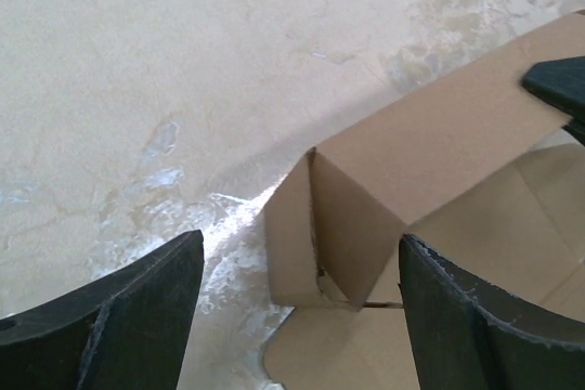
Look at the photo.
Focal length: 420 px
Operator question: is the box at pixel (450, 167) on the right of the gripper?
yes
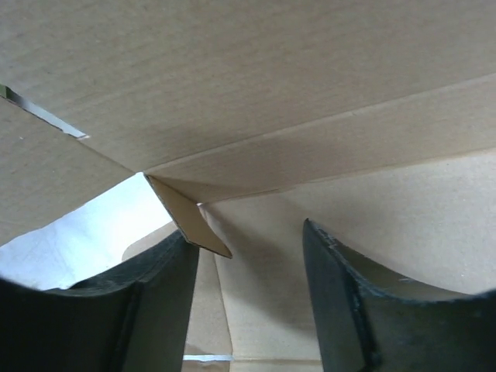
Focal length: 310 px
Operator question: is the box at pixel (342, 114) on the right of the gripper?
yes
